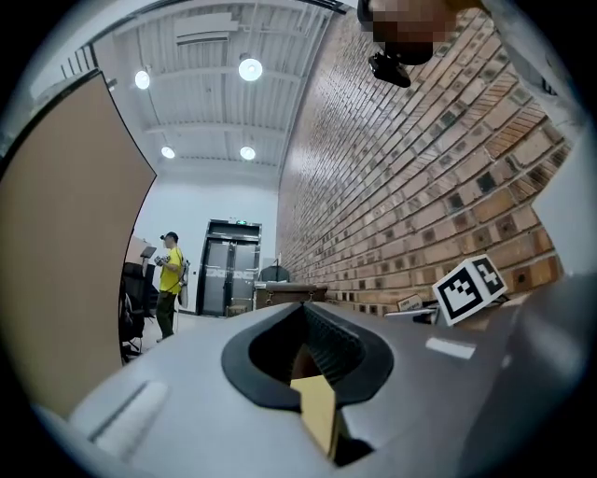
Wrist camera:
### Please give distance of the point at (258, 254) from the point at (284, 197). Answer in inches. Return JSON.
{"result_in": 77.3}

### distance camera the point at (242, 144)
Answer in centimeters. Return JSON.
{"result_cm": 414.1}

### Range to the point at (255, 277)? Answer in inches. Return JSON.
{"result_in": 158.4}

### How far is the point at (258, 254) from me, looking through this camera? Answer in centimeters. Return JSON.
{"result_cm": 424.4}

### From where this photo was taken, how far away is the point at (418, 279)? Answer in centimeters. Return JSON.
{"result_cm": 36.6}

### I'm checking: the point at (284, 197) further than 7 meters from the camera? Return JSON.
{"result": false}

